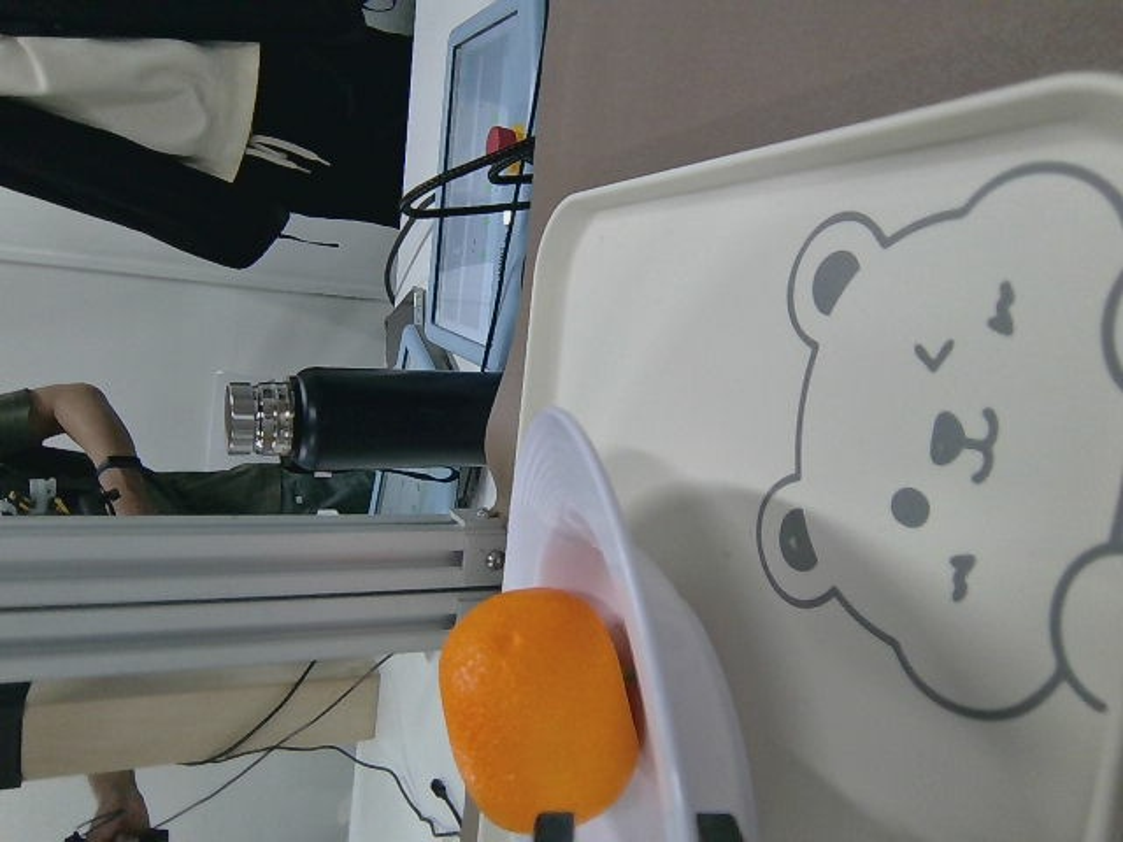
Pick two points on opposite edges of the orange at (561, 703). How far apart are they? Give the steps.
True size ≈ 4.8 cm
Opposite edges: (448, 728), (628, 689)
Apparent size = √((628 − 448)² + (728 − 689)²) = 184 px
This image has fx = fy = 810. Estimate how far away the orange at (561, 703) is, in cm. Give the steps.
Depth = focal length × true size ÷ apparent size = 810 × 4.8 ÷ 184 = 21.1 cm
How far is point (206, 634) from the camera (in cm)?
35.0
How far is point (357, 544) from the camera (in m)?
0.374
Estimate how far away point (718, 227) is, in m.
0.258
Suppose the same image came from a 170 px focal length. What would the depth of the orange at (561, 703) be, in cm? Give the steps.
Depth = focal length × true size ÷ apparent size = 170 × 4.8 ÷ 184 = 4.4 cm
